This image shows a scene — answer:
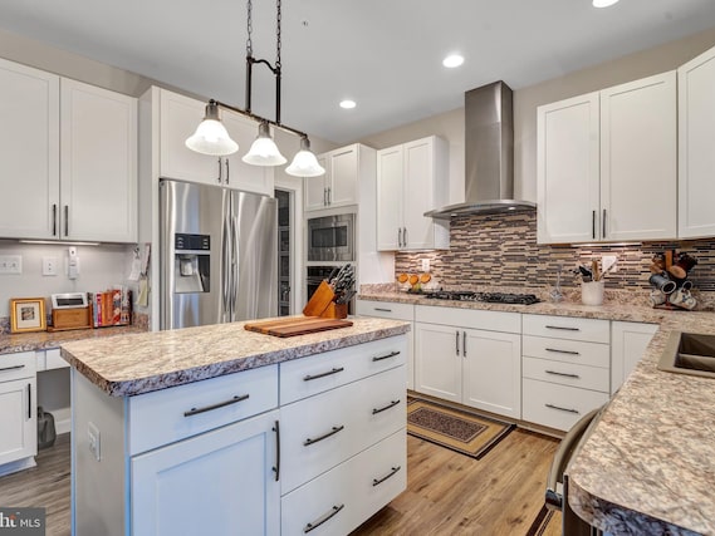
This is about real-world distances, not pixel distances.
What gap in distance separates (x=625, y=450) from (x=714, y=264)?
272 cm

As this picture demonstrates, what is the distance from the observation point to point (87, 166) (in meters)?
2.69

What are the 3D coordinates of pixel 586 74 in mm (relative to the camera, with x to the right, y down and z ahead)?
(1817, -1539, 2988)

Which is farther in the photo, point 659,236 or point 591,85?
point 591,85

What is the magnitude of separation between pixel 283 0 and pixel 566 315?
8.68 feet

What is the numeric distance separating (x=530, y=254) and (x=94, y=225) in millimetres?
3449

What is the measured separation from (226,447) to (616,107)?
3.10m

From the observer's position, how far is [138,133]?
2940 millimetres

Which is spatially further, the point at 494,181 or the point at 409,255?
the point at 409,255

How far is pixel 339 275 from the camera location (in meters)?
1.98

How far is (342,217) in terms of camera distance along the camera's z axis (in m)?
4.02

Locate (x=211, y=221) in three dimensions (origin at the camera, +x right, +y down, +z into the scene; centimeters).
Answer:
(-116, -37, 303)

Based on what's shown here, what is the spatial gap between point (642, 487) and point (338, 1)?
2.56 m

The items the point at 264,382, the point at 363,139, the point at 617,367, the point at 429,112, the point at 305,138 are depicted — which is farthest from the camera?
the point at 363,139

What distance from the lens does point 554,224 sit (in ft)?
9.52

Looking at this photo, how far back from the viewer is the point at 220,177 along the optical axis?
3.16m

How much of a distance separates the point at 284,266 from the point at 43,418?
249cm

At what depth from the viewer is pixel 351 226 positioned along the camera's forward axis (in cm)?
394

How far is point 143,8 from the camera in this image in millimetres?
2270

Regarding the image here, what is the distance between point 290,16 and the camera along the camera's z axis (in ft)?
7.69

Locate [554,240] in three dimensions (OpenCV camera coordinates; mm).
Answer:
(1522, -215, 2905)

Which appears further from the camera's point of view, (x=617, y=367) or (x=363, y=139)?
(x=363, y=139)

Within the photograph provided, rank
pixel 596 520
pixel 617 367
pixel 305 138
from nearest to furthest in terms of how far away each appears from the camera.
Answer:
1. pixel 596 520
2. pixel 305 138
3. pixel 617 367
